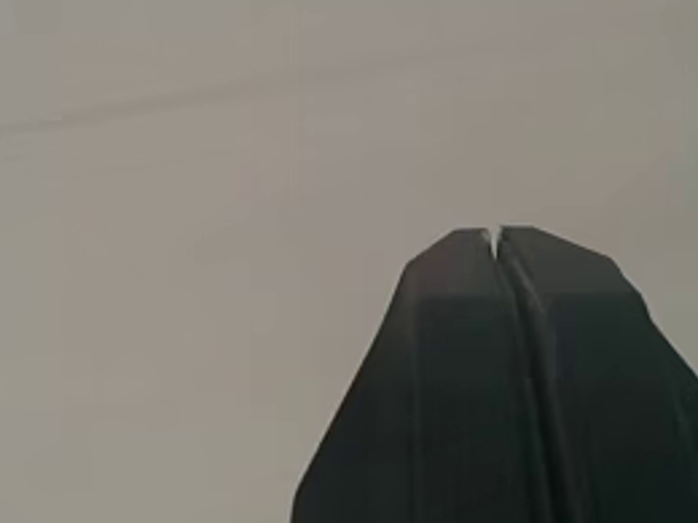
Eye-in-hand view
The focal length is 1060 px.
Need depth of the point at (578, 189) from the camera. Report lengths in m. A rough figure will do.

about 0.25 meters

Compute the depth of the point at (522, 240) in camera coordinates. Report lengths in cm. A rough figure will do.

about 9 centimeters

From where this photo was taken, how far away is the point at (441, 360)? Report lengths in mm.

about 72 millimeters

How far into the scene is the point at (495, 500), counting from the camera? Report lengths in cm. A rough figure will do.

about 6 centimeters

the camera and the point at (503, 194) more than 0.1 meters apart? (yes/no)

yes

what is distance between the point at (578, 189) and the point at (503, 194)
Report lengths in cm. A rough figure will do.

about 2 centimeters

